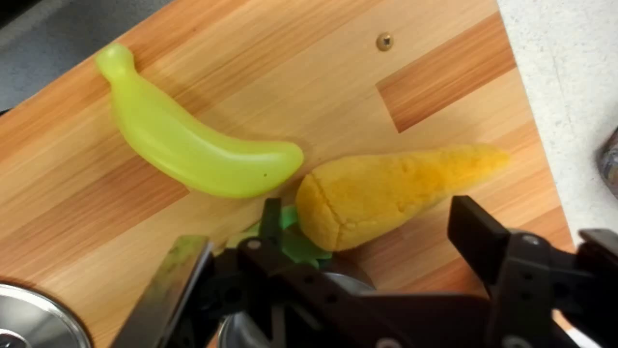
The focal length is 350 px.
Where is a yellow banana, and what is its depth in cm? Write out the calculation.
Position in the image: (203, 149)
Endpoints: (110, 90), (278, 186)
Size in the image = √((278 − 110)² + (186 − 90)²) = 193 px
Real size ≈ 8.4 cm
Depth = focal length × real size ÷ size in the image = 350 × 8.4 ÷ 193 = 15.2 cm
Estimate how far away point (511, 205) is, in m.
0.209
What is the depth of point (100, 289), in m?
0.208
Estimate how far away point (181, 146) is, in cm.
15.6
